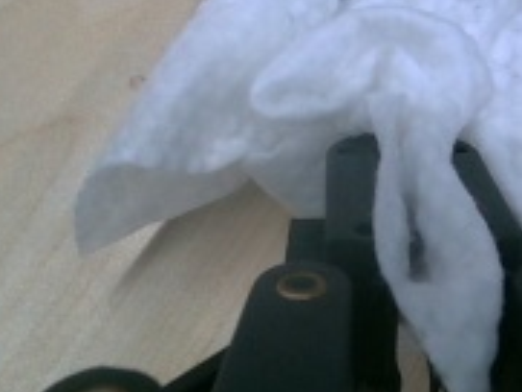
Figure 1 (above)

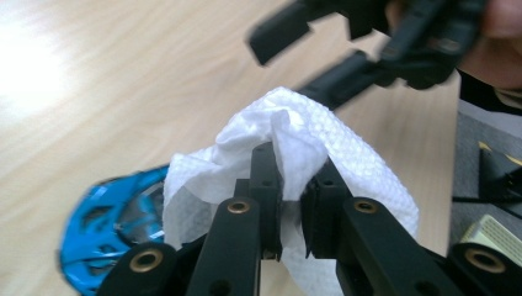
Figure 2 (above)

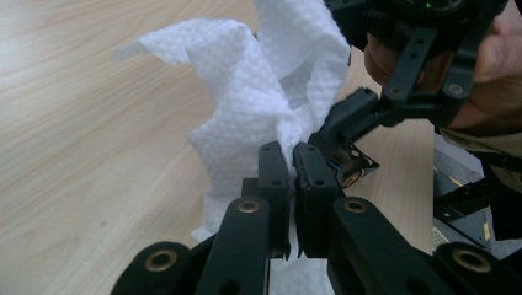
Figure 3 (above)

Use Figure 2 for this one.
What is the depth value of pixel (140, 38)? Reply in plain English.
The distance between the lens and pixel (140, 38) is 27.7 centimeters.
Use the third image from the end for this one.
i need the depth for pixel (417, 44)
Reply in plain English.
The z-distance from the camera to pixel (417, 44) is 8.2 centimeters.
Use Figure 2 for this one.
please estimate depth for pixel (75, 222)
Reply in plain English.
The camera is separated from pixel (75, 222) by 14.9 centimeters.
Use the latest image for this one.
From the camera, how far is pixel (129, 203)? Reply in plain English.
Pixel (129, 203) is at a depth of 17.6 centimeters.
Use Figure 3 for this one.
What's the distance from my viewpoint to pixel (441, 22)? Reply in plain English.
From where the picture was taken, pixel (441, 22) is about 12.8 centimeters away.
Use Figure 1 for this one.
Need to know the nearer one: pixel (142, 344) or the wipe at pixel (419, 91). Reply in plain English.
Looking at pixel (142, 344) and the wipe at pixel (419, 91), the camera sits closer to the wipe at pixel (419, 91).
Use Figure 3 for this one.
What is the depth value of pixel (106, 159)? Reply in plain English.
The range from the camera to pixel (106, 159) is 18.8 centimeters.
